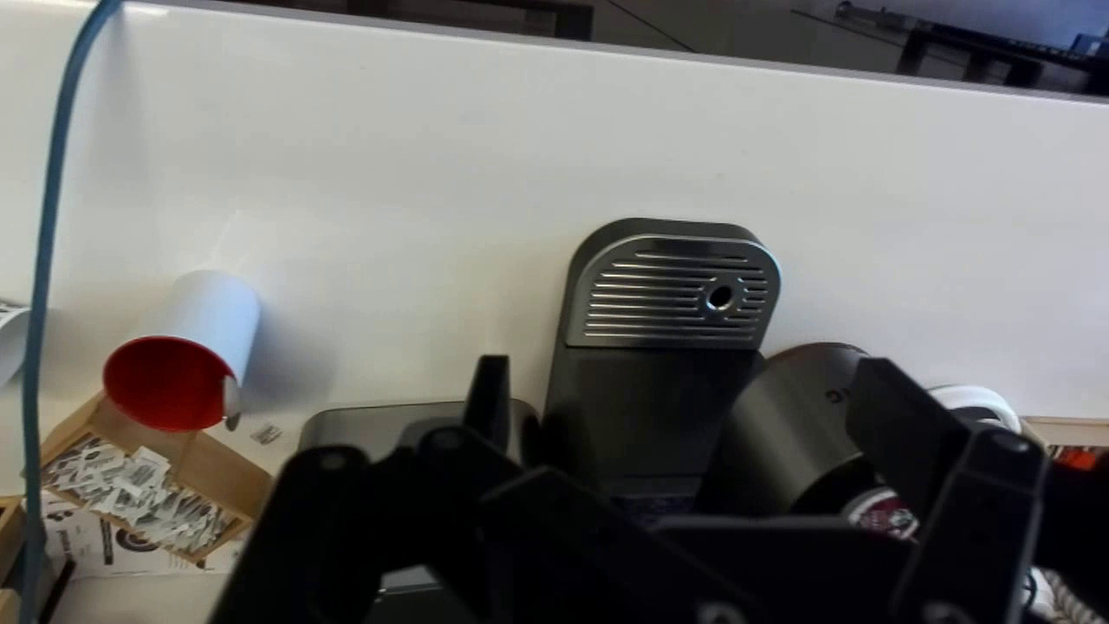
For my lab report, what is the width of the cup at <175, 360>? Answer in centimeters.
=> 8.5 cm
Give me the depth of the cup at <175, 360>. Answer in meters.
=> 0.520 m
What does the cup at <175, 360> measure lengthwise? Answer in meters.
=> 0.133 m
